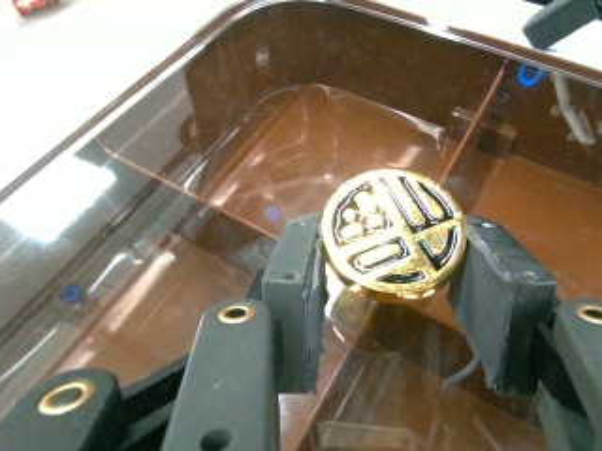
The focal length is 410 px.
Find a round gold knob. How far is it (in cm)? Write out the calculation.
Pixel: (394, 220)
Edges: (324, 242), (462, 227)
Apparent size = sqrt((462 - 324)**2 + (242 - 227)**2) = 139 px
Actual size ~ 3.2 cm
Distance from the camera = focal length * actual size / apparent size = 410 * 3.2 / 139 = 9.4 cm
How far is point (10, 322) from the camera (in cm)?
16.9
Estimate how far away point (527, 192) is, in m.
0.208
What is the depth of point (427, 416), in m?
0.159
